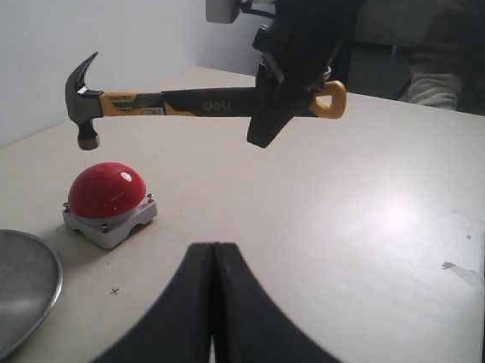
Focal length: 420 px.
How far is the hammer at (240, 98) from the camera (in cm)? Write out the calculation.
True size ≈ 27.1 cm
Endpoints: (65, 101), (346, 97)
Size in the image = √((346 − 65)² + (101 − 97)²) = 281 px
Depth = focal length × true size / size in the image = 420 × 27.1 / 281 = 40.5 cm
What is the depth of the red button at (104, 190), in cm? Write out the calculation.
True size ≈ 8.8 cm
Endpoints: (70, 190), (145, 190)
Size in the image = 145 − 70 = 75 px
Depth = focal length × true size / size in the image = 420 × 8.8 / 75 = 49.3 cm
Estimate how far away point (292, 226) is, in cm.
51.7
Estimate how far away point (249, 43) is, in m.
1.36
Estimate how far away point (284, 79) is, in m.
0.35
